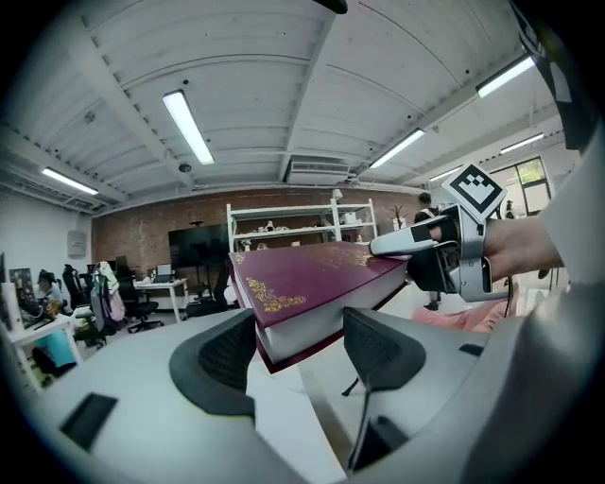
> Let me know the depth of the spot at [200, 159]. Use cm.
In this image, the depth of the spot at [200, 159] is roughly 162.7 cm.
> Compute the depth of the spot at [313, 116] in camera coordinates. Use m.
The distance from the camera to the spot at [313, 116] is 1.682 m.
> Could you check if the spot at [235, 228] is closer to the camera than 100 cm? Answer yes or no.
no
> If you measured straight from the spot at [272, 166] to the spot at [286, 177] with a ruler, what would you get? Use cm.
The direct distance between the spot at [272, 166] and the spot at [286, 177] works out to 39.7 cm.
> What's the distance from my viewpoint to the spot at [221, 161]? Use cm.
In this image, the depth of the spot at [221, 161] is roughly 231.6 cm.
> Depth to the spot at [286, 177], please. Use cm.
In this image, the depth of the spot at [286, 177] is roughly 307.4 cm.
